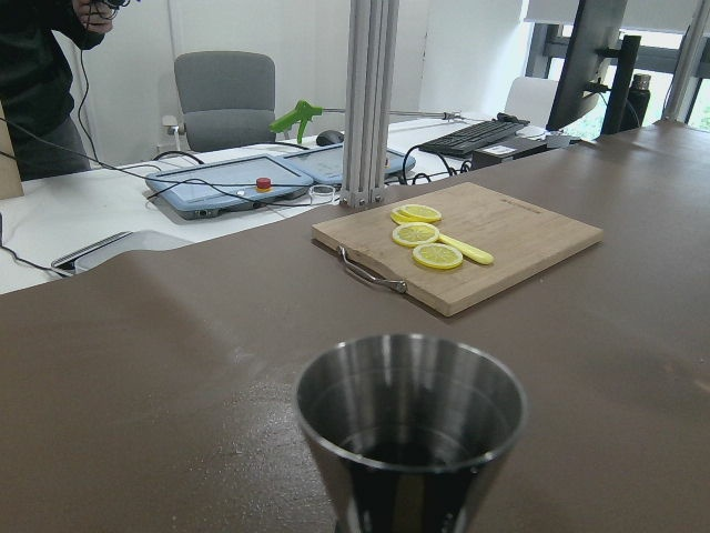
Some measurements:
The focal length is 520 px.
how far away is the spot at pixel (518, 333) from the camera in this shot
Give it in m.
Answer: Roughly 0.51 m from the viewpoint.
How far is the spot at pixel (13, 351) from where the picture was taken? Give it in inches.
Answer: The spot at pixel (13, 351) sits about 18 in away.
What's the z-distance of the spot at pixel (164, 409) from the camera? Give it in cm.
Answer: Estimated at 40 cm.
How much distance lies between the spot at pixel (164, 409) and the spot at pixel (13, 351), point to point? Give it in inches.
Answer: Somewhere around 6 in.
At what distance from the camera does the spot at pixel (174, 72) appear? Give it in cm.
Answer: Roughly 224 cm.
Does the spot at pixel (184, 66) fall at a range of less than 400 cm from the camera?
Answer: Yes
